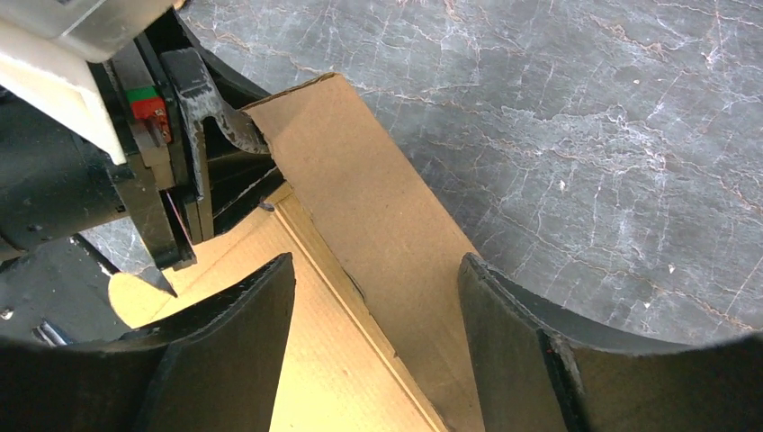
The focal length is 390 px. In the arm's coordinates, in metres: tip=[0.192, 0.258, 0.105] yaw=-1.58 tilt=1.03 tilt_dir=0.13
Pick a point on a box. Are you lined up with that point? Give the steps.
Box: pixel (329, 143)
Spot straight below the gripper: (375, 261)
Gap right in the image ≈ -0.020 m
Gap up in the image ≈ 0.049 m
Image right, in the arm's axes = (cos(yaw), sin(yaw)) = (cos(-1.58), sin(-1.58)) = (-0.009, -1.000)
Image up, in the arm's axes = (-sin(yaw), cos(yaw)) = (1.000, -0.009)
Move = gap right · image right + gap up · image up = -0.020 · (-0.009, -1.000) + 0.049 · (1.000, -0.009) = (0.049, 0.020) m
New position = tip + move = (0.192, 0.258) + (0.049, 0.020) = (0.241, 0.278) m
Length of the move = √(0.049² + 0.020²) = 0.053 m
Lined up (within 0.02 m)? 0.053 ≥ 0.02, so no
